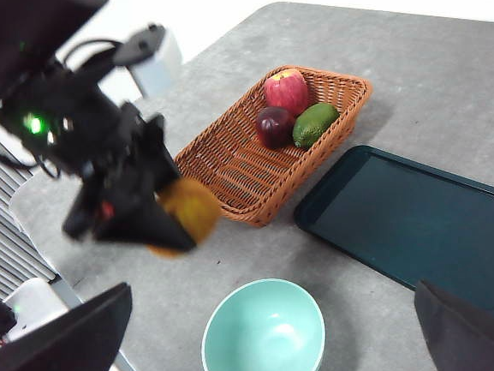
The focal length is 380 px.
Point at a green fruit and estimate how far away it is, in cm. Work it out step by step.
Location: (314, 121)
Opposite edges: (294, 142), (330, 104)
Size in the image = sqrt((330 - 294)**2 + (142 - 104)**2) = 52 px
True size ~ 7.4 cm
Depth = focal length * true size / size in the image = 380 * 7.4 / 52 = 54.1 cm
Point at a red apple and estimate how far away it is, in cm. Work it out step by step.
Location: (286, 90)
Opposite edges: (264, 92), (307, 92)
Size in the image = 307 - 264 = 43 px
True size ~ 6.7 cm
Depth = focal length * true size / size in the image = 380 * 6.7 / 43 = 59.2 cm
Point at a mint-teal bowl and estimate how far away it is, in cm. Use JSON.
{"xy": [263, 343], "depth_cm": 41.2}
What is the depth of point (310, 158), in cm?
49.8
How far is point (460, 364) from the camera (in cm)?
9.8
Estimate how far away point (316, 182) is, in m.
0.55
